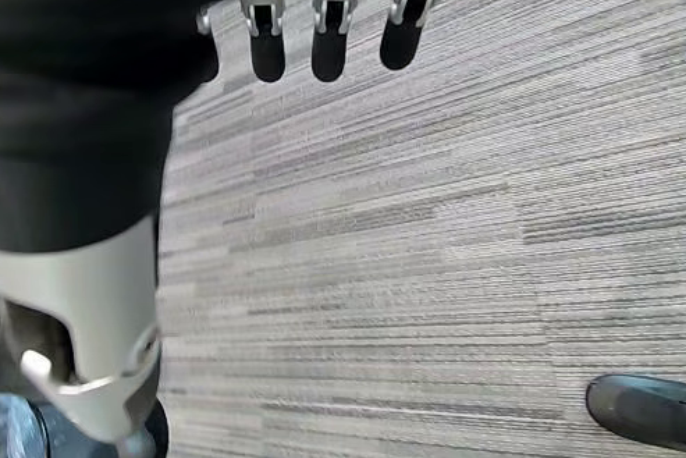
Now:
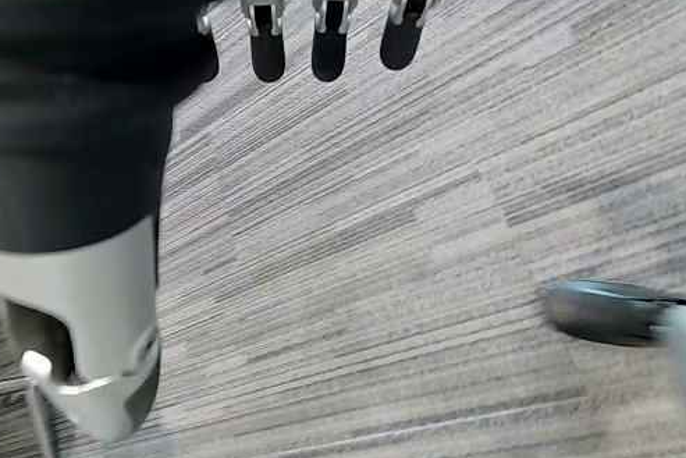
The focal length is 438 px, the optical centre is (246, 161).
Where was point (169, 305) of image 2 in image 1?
[185, 246]
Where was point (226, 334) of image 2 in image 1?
[232, 286]
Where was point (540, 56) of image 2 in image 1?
[602, 79]
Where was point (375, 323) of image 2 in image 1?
[372, 306]
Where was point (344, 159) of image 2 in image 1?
[376, 144]
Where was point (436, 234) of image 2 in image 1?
[451, 236]
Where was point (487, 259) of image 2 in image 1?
[495, 270]
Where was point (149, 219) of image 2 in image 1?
on the gripper
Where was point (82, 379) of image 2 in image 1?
on the gripper
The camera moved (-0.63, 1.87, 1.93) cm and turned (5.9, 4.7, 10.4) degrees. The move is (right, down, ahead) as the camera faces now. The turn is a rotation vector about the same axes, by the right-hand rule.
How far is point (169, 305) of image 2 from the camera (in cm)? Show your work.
Match in image 1: (185, 246)
Lens distortion: small
Without the rotation = (185, 246) rotated by (-5.9, -4.7, -10.4) degrees = (167, 309)
Parallax in y = 309 - 305 = 4 px, too small to triangulate
Depth: about 84.9 cm
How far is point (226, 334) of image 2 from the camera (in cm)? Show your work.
Match in image 1: (232, 286)
Lens distortion: small
Without the rotation = (232, 286) rotated by (-5.9, -4.7, -10.4) degrees = (223, 341)
Parallax in y = 341 - 334 = 7 px, too small to triangulate
Depth: about 75.6 cm
